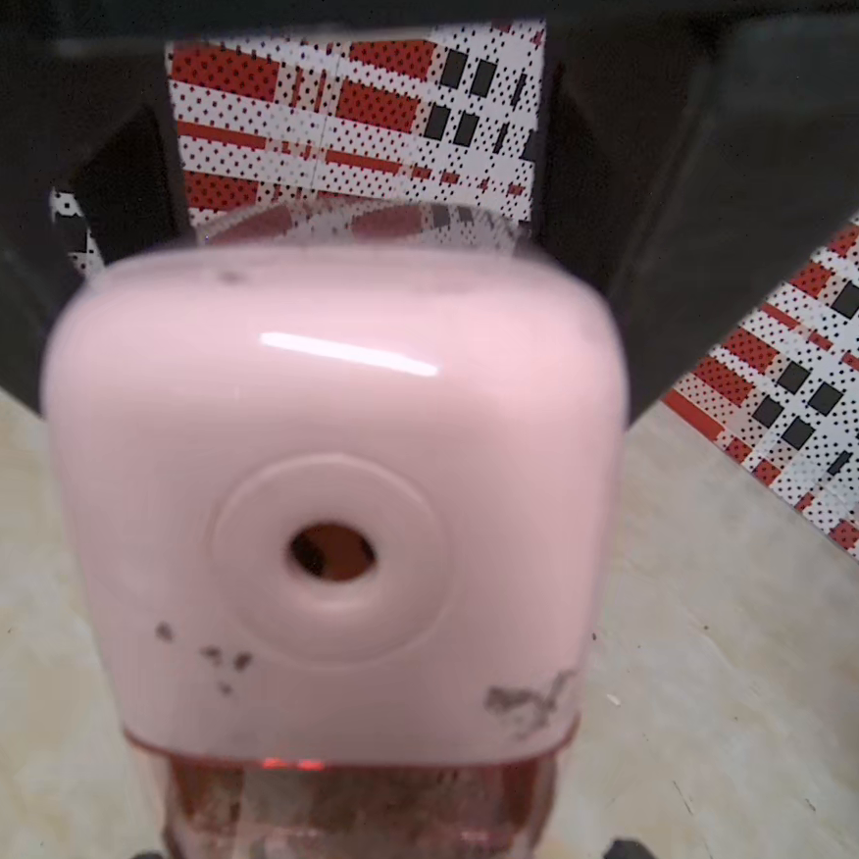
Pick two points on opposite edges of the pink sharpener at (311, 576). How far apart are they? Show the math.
Real size ≈ 5.0 cm
Endpoints: (82, 574), (601, 580)
Size in pixels = sqrt((601 - 82)^2 + (580 - 574)^2) = 519 px
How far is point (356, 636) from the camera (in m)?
0.063
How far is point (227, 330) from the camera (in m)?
0.054
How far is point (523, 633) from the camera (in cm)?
6.3
